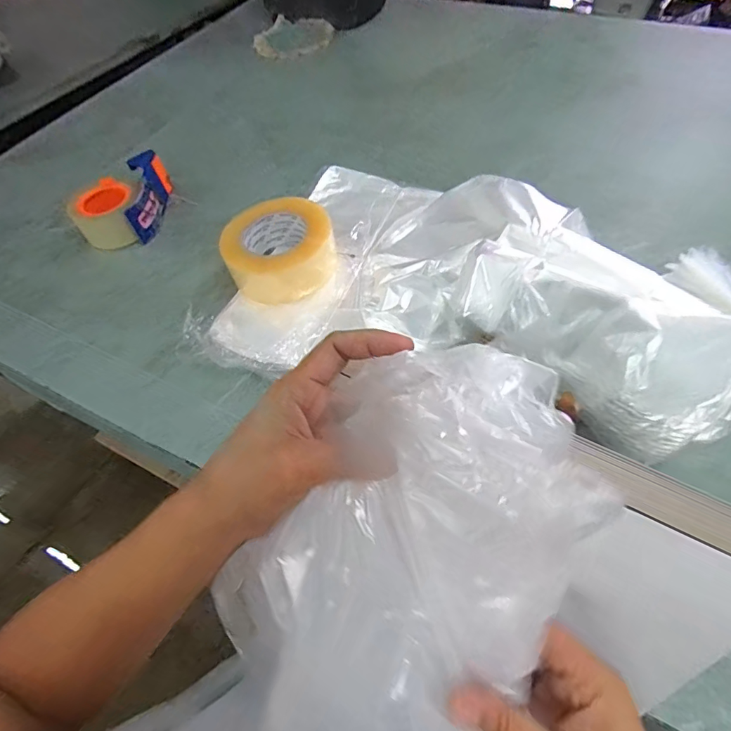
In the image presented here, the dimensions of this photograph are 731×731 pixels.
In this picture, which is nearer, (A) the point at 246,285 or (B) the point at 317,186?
(A) the point at 246,285

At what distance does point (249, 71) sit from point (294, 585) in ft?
3.527

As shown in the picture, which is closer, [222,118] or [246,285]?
[246,285]

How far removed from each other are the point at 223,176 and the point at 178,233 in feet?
0.538

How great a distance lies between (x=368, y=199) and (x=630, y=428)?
0.447 metres

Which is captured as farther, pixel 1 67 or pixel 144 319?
pixel 1 67

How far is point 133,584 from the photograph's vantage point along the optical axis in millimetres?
253

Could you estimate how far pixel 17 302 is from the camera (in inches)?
24.85

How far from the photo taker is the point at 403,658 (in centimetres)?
21.6

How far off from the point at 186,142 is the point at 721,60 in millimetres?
1064

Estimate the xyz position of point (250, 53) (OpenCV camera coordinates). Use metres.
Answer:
(-0.267, -0.724, 1.022)

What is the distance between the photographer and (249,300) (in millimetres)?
526

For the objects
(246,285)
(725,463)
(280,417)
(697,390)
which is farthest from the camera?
(246,285)

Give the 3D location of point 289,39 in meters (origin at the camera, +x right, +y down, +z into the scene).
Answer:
(-0.187, -0.809, 1.090)

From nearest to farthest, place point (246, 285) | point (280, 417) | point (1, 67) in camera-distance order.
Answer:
point (280, 417) → point (246, 285) → point (1, 67)

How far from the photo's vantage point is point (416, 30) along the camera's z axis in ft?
3.317

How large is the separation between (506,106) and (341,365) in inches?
32.23

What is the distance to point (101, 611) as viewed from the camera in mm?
258

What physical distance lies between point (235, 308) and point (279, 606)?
378 millimetres

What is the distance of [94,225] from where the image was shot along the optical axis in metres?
0.654

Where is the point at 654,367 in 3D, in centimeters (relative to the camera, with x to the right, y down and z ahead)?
(22.2, 0.1, 33.8)

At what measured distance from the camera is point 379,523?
0.715ft

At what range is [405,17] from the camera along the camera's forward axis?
1.056 metres
